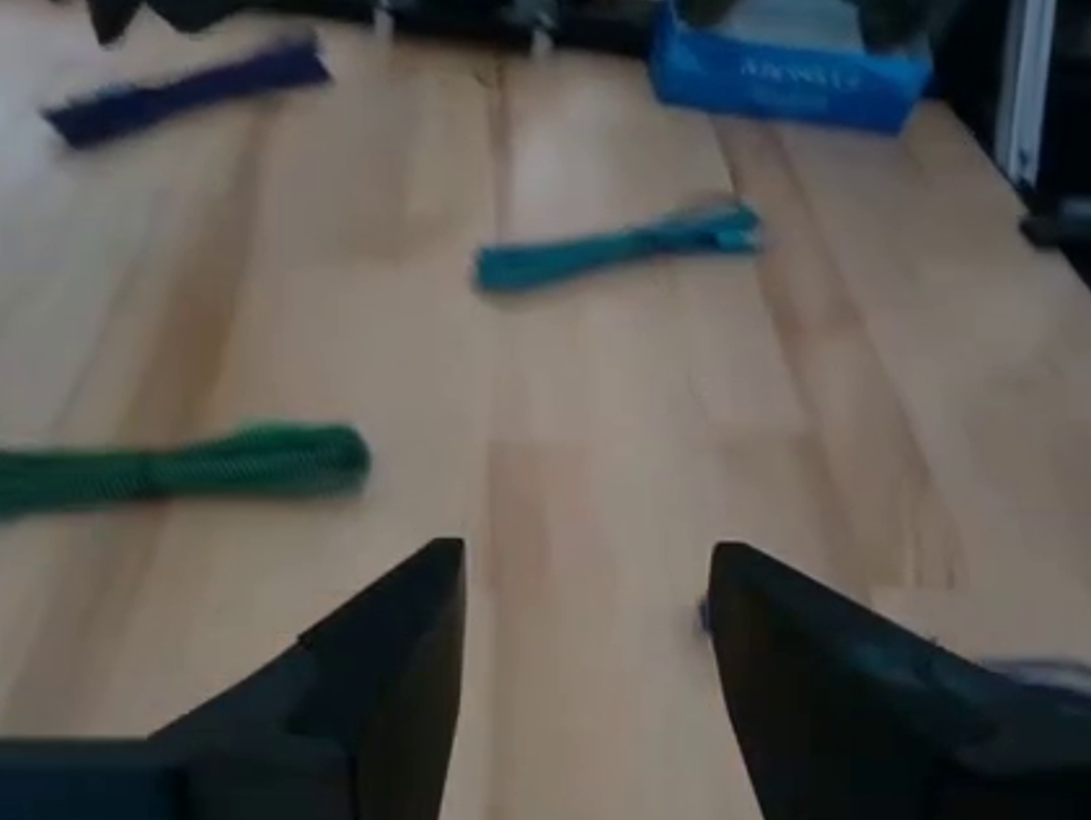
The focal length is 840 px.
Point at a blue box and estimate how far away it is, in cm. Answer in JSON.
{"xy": [717, 73], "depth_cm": 55.1}
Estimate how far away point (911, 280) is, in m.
0.458
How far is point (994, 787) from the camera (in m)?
0.054
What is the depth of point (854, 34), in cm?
55.0
